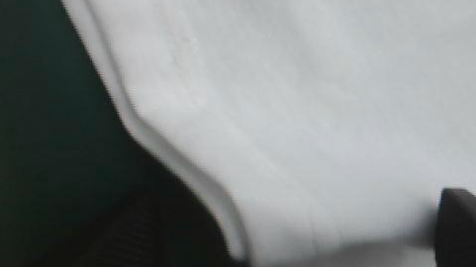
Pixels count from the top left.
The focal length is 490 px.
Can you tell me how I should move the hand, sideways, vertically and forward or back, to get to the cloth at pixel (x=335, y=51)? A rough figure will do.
Right by 1 centimeter, up by 4 centimeters, forward by 2 centimeters.
